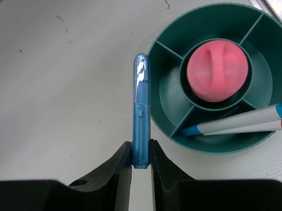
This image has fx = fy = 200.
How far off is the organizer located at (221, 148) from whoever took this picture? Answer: 0.209 metres
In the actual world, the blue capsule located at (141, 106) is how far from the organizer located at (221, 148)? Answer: 0.118 metres
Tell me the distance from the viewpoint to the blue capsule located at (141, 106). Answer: 0.136 metres
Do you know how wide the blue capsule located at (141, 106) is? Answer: 0.011 metres
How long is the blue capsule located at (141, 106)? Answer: 0.080 metres
